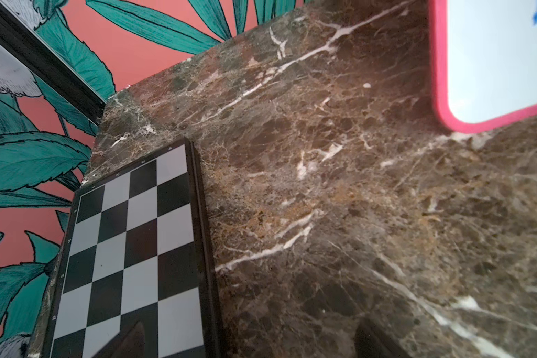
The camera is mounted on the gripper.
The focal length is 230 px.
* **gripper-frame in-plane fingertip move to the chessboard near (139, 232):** 9.3 cm to the left, 2.2 cm down
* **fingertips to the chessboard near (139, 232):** 13.8 cm
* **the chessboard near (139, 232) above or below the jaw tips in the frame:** above
